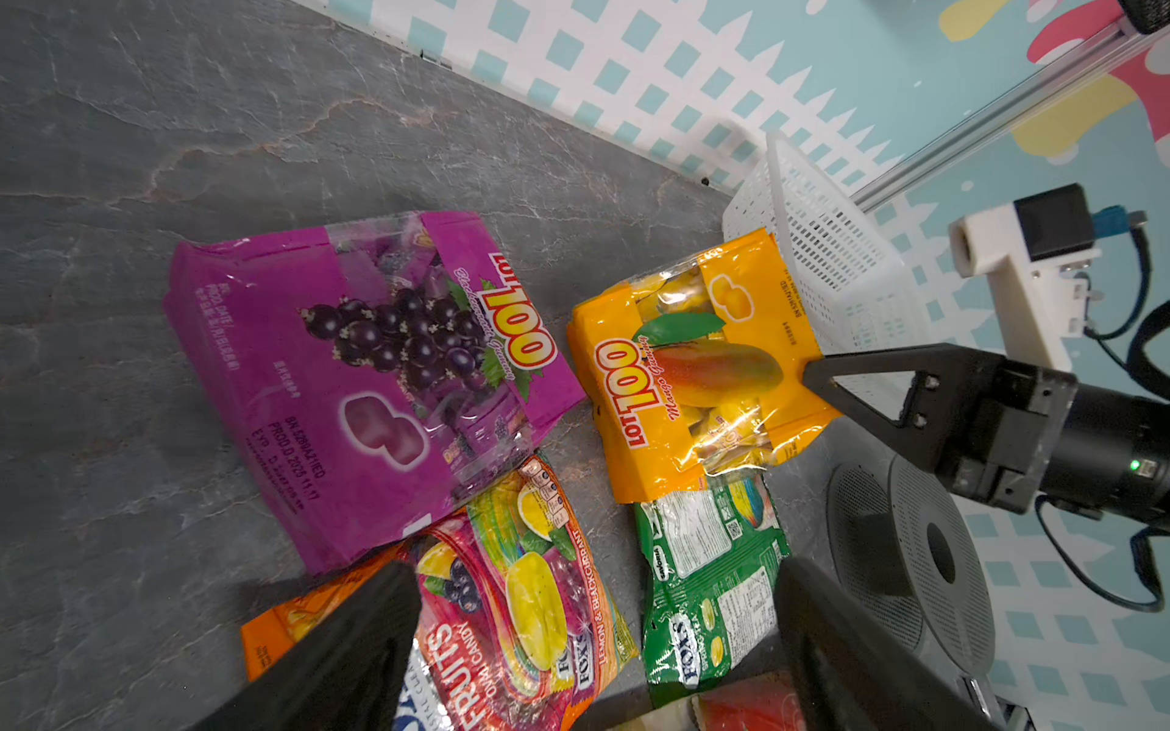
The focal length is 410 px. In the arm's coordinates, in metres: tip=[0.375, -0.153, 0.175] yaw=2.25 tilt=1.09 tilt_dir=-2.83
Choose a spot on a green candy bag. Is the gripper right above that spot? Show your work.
Green candy bag: pixel (713, 541)
Spot straight below the gripper: (430, 592)
Offset right in the picture ≈ 0.205 m
Offset up in the picture ≈ 0.031 m
Picture right, in the arm's axes = (cos(yaw), sin(yaw)) = (cos(2.25), sin(2.25)) = (-0.628, 0.778)
Picture up, in the arm's axes = (-sin(yaw), cos(yaw)) = (-0.778, -0.628)
Move = offset right × picture right + offset up × picture up = 0.205 × (-0.628, 0.778) + 0.031 × (-0.778, -0.628) = (-0.153, 0.140) m
Target = tip + move = (0.375, -0.153) + (-0.153, 0.140) = (0.222, -0.013) m
Distance to move = √((-0.153)² + 0.140²) = 0.207 m
Lined up (within 0.02 m)? 0.207 ≥ 0.02, so no
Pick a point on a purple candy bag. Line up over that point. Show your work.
Purple candy bag: pixel (387, 379)
Spot straight below the gripper: (430, 592)
Offset right in the picture ≈ -0.043 m
Offset up in the picture ≈ 0.081 m
Picture right, in the arm's axes = (cos(yaw), sin(yaw)) = (cos(2.25), sin(2.25)) = (-0.628, 0.778)
Picture up, in the arm's axes = (-sin(yaw), cos(yaw)) = (-0.778, -0.628)
Move = offset right × picture right + offset up × picture up = -0.043 × (-0.628, 0.778) + 0.081 × (-0.778, -0.628) = (-0.036, -0.084) m
Target = tip + move = (0.375, -0.153) + (-0.036, -0.084) = (0.339, -0.237) m
Distance to move = √((-0.036)² + (-0.084)²) = 0.091 m
Lined up already (within 0.02 m)? 0.091 ≥ 0.02, so no
